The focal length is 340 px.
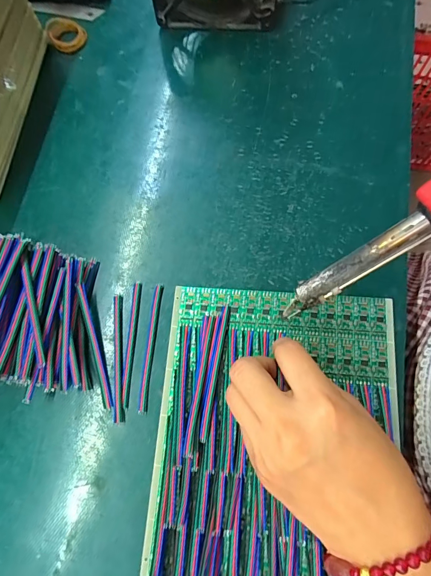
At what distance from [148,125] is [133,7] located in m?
0.152

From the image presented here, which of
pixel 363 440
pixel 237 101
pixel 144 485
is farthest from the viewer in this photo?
pixel 237 101

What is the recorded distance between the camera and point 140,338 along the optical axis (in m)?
0.265

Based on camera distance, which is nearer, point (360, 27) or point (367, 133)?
point (367, 133)

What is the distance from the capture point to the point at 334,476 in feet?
0.539

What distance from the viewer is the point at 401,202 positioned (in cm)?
28.4

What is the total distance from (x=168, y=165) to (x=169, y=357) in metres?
0.171

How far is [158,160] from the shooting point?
1.013 ft

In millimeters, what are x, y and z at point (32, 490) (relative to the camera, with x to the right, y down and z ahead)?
(-128, 141, 237)

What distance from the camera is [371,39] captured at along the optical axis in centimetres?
33.7

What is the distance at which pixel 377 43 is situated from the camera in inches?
13.10

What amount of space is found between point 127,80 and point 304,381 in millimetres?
326

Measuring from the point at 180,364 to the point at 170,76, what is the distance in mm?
277

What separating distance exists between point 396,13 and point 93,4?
1.025ft

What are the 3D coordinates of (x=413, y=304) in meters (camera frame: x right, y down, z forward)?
(0.209, 0.018, 0.358)

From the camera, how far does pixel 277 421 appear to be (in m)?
0.174

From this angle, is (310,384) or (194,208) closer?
(310,384)

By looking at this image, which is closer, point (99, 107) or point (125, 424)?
point (125, 424)

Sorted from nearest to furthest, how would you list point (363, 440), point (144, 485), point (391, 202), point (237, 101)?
point (363, 440)
point (144, 485)
point (391, 202)
point (237, 101)

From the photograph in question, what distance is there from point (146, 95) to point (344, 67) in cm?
19.3

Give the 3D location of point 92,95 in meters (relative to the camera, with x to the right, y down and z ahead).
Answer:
(-0.120, -0.187, 0.330)

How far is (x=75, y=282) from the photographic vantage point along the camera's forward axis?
0.865ft

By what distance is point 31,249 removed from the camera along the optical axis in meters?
0.250
